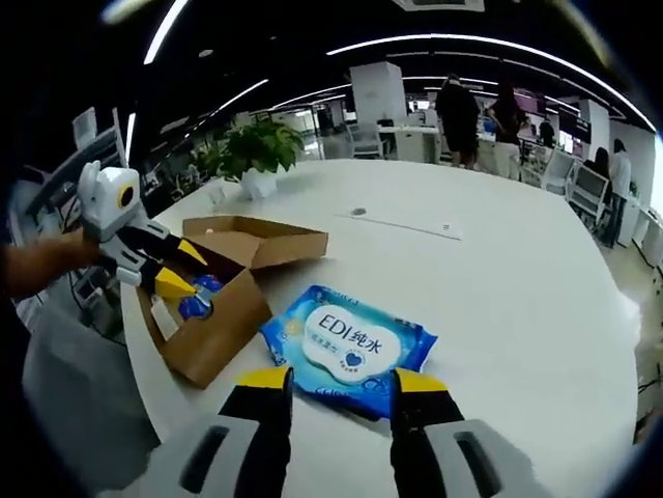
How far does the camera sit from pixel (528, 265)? I'd estimate 0.293 m.
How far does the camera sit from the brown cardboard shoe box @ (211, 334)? I'd estimate 0.217 m.
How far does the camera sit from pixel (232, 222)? I'd estimate 0.504 m.
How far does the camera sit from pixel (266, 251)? I'd estimate 0.257 m.
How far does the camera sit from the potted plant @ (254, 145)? I'd estimate 0.613 m.
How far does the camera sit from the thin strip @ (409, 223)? I'd estimate 0.453 m.
